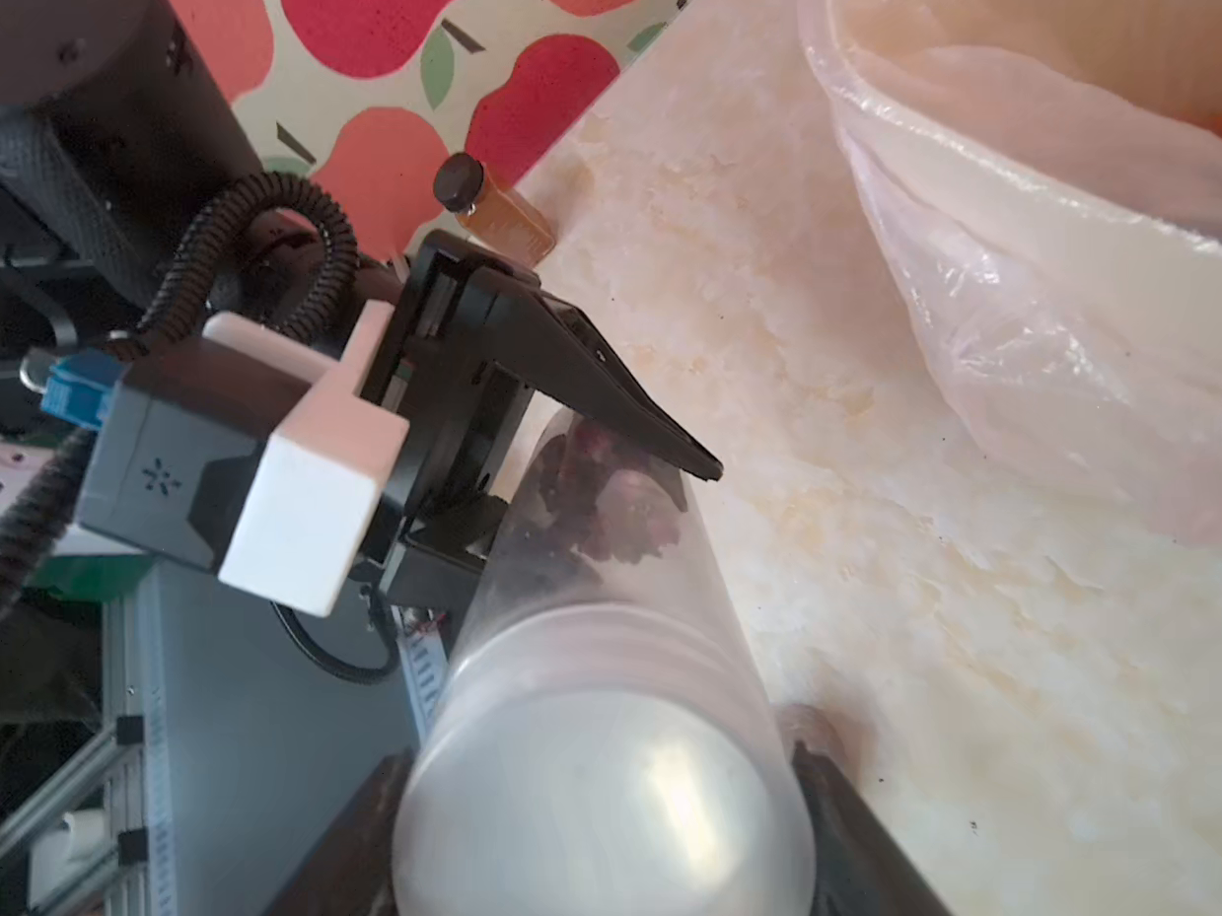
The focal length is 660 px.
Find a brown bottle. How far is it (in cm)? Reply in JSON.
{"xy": [489, 208], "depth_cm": 53.3}
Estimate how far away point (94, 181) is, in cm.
13.9
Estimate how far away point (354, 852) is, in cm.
7.6
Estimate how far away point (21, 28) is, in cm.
13.3
